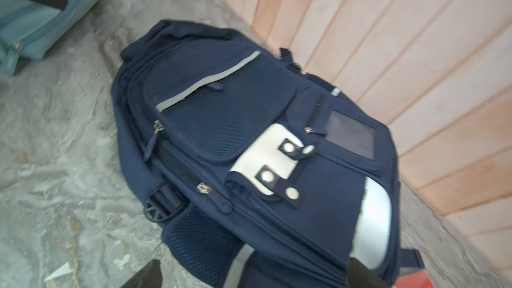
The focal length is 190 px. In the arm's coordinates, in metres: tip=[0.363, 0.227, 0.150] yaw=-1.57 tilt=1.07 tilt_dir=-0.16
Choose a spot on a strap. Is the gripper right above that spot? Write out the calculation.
Strap: at (234, 274)
Spot straight below the gripper: (223, 279)
Gap right in the image ≈ 0.009 m
Gap up in the image ≈ 0.003 m
Image right, in the arm's axes = (cos(yaw), sin(yaw)) = (cos(-1.57), sin(-1.57)) = (0.001, -1.000)
Image up, in the arm's axes = (-sin(yaw), cos(yaw)) = (1.000, 0.001)
Move = gap right × image right + gap up × image up = 0.009 × (0.001, -1.000) + 0.003 × (1.000, 0.001) = (0.003, -0.009) m
New position = tip + move = (0.363, 0.227) + (0.003, -0.009) = (0.366, 0.218) m
Distance to move = √(0.003² + (-0.009)²) = 0.009 m
Lined up (within 0.02 m)? 0.009 < 0.02, so yes
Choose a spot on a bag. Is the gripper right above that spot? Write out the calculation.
Bag: at (258, 165)
Spot straight below the gripper: (223, 279)
Gap right in the image ≈ 0.033 m
Gap up in the image ≈ 0.110 m
Image right, in the arm's axes = (cos(yaw), sin(yaw)) = (cos(-1.57), sin(-1.57)) = (0.001, -1.000)
Image up, in the arm's axes = (-sin(yaw), cos(yaw)) = (1.000, 0.001)
Move = gap right × image right + gap up × image up = 0.033 × (0.001, -1.000) + 0.110 × (1.000, 0.001) = (0.110, -0.033) m
New position = tip + move = (0.363, 0.227) + (0.110, -0.033) = (0.473, 0.194) m
Distance to move = √(0.110² + (-0.033)²) = 0.115 m
Lined up (within 0.02 m)? 0.115 ≥ 0.02, so no
